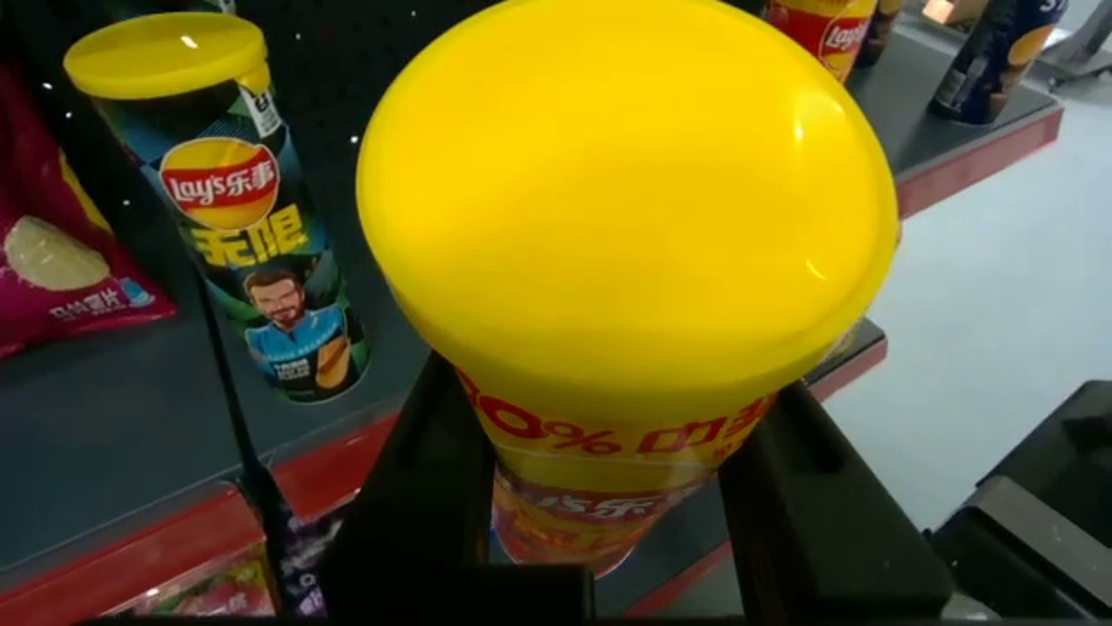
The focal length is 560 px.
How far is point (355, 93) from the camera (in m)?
0.513
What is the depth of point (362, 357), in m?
0.355
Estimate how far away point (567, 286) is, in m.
0.059
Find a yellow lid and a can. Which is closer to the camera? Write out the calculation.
Yellow lid: pixel (171, 53), depth ≈ 20.9 cm
Can: pixel (1005, 42), depth ≈ 54.6 cm
Compare the depths: 20.9 < 54.6
Closer to the camera: yellow lid
